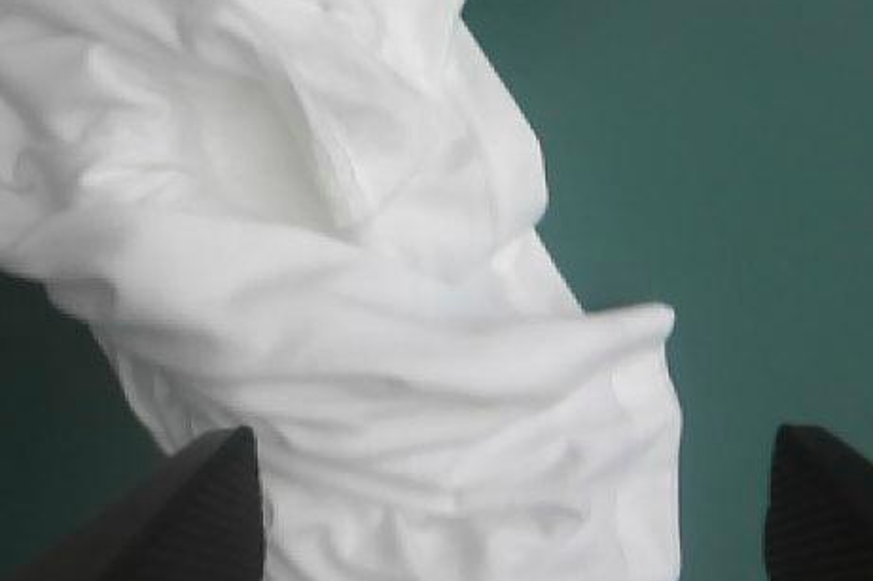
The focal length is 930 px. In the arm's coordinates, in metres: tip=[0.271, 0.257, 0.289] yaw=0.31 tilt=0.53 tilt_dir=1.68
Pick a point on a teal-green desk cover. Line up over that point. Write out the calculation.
Teal-green desk cover: at (805, 63)
Going straight down, the gripper lands at: (428, 432)
Error right in the image ~ 0.138 m
Error up in the image ~ 0.140 m
Image right, in the arm's axes = (cos(yaw), sin(yaw)) = (cos(0.31), sin(0.31)) = (0.952, 0.305)
Image up, in the arm's axes = (-sin(yaw), cos(yaw)) = (-0.305, 0.952)
Move = error right * image right + error up * image up = 0.138 * (0.952, 0.305) + 0.140 * (-0.305, 0.952) = (0.089, 0.175) m
New position = tip + move = (0.271, 0.257) + (0.089, 0.175) = (0.360, 0.432) m
Distance to move = sqrt(0.089**2 + 0.175**2) = 0.196 m
Lined up to begin with (within 0.02 m)? 0.196 >= 0.02, so no
